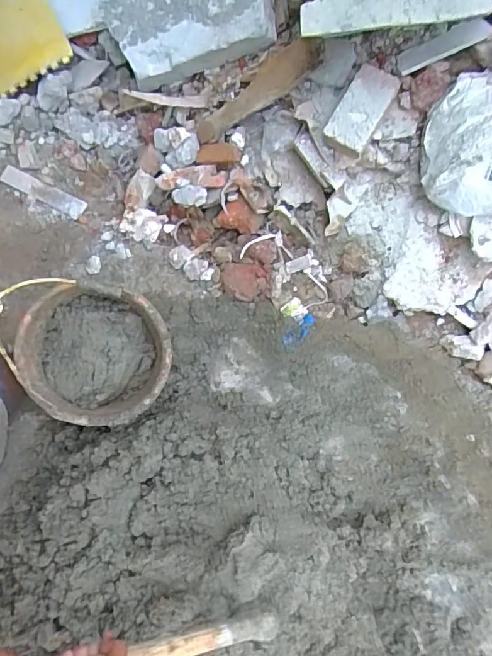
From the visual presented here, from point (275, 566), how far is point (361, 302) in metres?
0.55

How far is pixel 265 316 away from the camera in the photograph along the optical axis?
108.8 centimetres

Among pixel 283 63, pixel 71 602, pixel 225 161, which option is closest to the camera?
pixel 71 602

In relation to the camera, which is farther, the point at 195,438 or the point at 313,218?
the point at 313,218

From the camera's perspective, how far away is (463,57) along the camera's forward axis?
841 millimetres

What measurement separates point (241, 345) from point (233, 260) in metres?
0.20

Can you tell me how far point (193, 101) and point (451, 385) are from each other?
2.722ft

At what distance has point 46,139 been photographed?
1.16 meters

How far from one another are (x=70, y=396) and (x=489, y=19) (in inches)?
38.85

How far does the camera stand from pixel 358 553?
904 millimetres

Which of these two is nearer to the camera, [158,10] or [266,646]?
[266,646]

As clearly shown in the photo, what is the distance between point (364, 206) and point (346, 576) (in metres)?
0.71

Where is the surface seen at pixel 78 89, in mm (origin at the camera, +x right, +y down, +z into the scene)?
(-401, -572, 1159)

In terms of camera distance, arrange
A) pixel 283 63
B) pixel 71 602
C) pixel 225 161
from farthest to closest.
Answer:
pixel 225 161 > pixel 283 63 > pixel 71 602

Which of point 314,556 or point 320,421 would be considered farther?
point 320,421

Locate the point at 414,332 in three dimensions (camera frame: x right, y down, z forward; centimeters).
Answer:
(36.2, 1.0, 103.7)

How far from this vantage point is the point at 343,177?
96.8cm

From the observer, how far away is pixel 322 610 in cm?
88.0

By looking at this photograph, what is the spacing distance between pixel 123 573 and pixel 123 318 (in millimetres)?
469

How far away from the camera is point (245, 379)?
1093mm

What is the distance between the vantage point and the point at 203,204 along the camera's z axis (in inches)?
42.25

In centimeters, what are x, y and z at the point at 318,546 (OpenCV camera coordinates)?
(13.2, 39.9, 88.4)

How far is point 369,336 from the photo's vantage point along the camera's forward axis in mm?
1055
